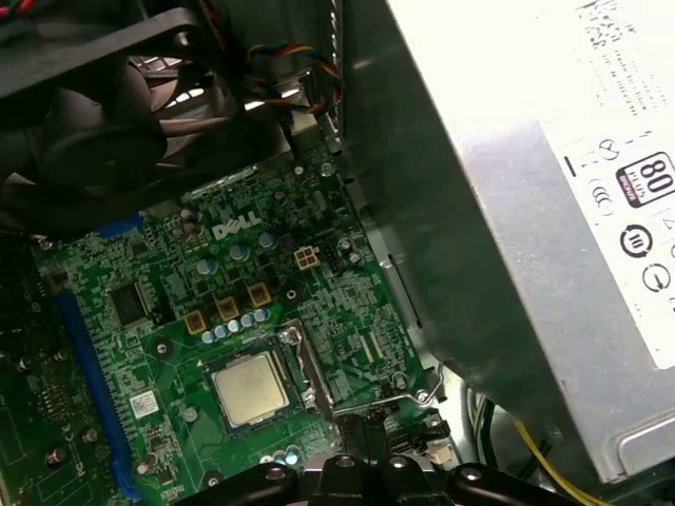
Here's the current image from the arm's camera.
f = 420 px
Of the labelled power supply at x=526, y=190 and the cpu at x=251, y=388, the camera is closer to the labelled power supply.
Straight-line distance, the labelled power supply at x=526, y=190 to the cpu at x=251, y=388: 17 centimetres.
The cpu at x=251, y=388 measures 3 centimetres across.
